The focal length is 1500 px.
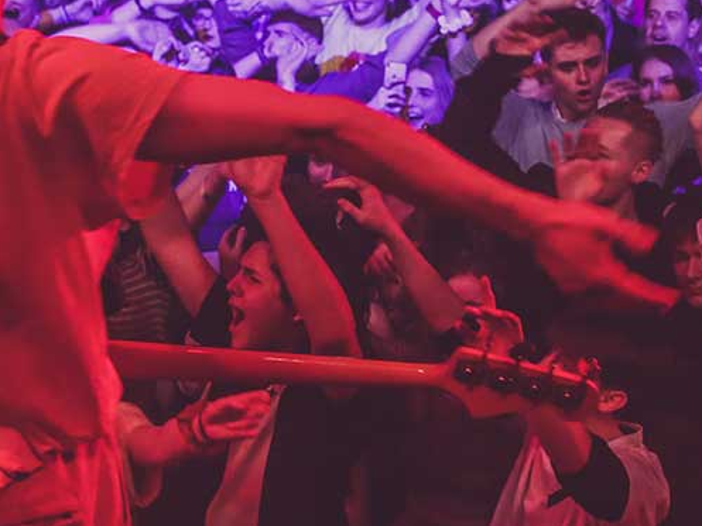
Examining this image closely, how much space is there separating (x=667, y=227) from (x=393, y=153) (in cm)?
259

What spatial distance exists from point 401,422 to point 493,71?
1.43m

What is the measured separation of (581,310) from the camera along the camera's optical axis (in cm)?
414

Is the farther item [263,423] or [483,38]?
[483,38]

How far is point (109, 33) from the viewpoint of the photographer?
5644 millimetres

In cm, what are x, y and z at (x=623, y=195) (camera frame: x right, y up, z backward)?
(78, 19, -429)

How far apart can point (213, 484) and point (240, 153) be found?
256 cm

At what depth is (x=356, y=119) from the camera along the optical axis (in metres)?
1.73

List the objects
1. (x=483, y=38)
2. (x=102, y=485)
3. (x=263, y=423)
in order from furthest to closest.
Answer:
1. (x=483, y=38)
2. (x=263, y=423)
3. (x=102, y=485)

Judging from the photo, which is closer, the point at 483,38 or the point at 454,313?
the point at 454,313

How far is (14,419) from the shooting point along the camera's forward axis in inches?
79.5

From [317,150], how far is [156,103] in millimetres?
197

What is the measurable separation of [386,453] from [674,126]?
1404 millimetres

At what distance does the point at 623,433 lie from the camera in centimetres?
391

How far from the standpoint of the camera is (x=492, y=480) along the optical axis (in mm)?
4046

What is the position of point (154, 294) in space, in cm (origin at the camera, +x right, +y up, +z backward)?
(-56, -9, -436)

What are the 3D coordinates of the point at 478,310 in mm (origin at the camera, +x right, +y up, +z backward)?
(202, -76, -2379)

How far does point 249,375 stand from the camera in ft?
8.19

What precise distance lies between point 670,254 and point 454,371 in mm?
1942

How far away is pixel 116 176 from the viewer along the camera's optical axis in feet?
6.02

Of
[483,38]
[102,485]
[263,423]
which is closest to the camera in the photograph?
[102,485]

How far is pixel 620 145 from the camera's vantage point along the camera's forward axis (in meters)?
4.26
